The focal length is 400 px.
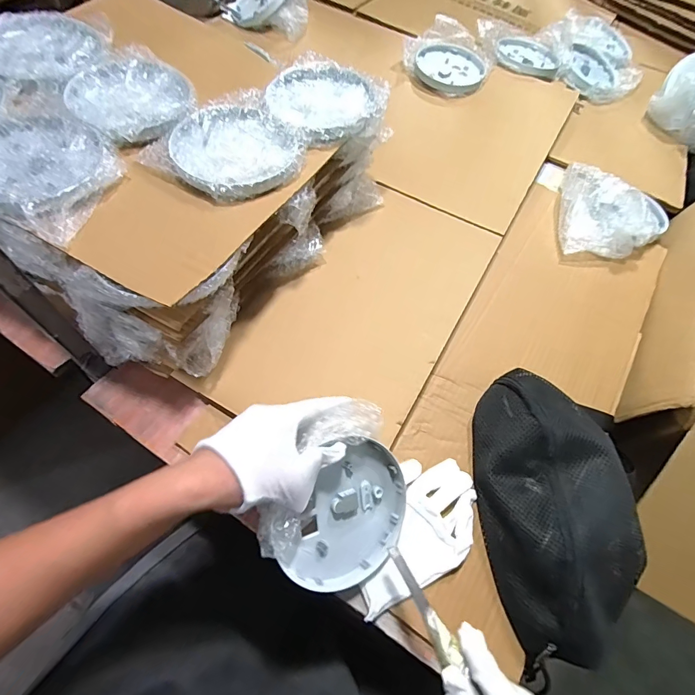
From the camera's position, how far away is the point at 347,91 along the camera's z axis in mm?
500

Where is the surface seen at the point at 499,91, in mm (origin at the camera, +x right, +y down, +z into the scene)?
(284, -481, 745)

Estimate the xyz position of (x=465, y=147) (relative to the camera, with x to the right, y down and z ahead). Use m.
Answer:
(0.202, -0.344, 0.683)

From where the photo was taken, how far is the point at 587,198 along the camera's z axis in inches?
23.73

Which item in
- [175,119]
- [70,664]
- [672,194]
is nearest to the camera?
[70,664]

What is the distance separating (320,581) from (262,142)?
453mm

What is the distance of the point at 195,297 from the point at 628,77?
1023mm

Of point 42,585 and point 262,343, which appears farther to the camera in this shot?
point 262,343

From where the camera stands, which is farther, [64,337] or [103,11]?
[103,11]

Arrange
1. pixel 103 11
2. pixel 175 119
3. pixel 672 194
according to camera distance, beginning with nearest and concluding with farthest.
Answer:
pixel 175 119 < pixel 103 11 < pixel 672 194

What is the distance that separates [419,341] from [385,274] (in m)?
0.109

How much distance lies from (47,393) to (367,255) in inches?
37.11

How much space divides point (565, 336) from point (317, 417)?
39.3 centimetres

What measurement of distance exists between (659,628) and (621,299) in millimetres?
764

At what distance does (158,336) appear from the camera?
1.303 feet

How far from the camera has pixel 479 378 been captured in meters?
0.503

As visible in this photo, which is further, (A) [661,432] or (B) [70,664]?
(A) [661,432]

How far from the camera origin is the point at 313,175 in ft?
1.469

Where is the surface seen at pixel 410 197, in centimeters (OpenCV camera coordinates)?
(9.8, -23.2, 61.5)

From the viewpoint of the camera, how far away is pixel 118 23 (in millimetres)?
498

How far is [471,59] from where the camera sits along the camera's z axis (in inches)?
29.96

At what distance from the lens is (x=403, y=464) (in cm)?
43.7

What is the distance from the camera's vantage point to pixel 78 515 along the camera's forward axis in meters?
0.280
